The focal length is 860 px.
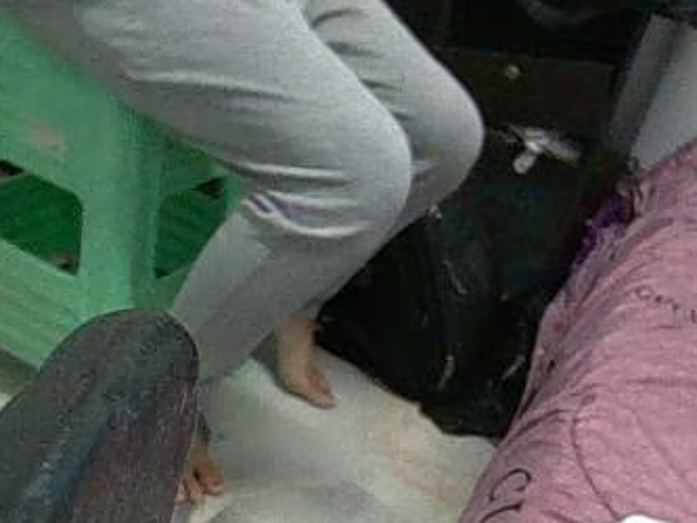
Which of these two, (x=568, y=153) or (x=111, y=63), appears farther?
(x=568, y=153)

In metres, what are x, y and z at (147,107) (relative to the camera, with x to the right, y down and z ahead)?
(-0.201, -0.153, 0.887)

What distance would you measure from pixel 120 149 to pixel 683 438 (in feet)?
2.157

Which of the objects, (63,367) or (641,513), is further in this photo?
(641,513)

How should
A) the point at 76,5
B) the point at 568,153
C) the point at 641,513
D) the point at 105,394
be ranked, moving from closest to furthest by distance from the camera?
the point at 105,394 → the point at 641,513 → the point at 76,5 → the point at 568,153

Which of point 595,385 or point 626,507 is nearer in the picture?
point 626,507

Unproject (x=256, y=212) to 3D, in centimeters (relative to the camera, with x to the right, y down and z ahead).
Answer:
(-9.1, -4.8, 86.8)

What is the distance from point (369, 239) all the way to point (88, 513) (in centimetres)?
80.2

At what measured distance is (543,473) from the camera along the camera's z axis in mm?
628

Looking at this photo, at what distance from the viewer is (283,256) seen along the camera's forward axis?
0.864 meters

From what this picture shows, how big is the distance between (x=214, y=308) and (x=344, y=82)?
0.270 m

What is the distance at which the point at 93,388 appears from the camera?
7.9cm

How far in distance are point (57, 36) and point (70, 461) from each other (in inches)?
35.36

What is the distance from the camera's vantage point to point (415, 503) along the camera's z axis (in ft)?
3.741

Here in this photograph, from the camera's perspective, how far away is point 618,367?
0.757 meters

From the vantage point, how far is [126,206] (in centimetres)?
99.4

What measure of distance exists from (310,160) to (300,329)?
1.463 ft

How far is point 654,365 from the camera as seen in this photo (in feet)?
2.527

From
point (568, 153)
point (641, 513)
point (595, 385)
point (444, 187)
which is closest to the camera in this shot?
point (641, 513)

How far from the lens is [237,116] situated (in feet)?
2.764

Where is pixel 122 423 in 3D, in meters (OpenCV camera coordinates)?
(-0.020, 0.014, 0.076)

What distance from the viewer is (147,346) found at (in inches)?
3.56

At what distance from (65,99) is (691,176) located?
0.893m
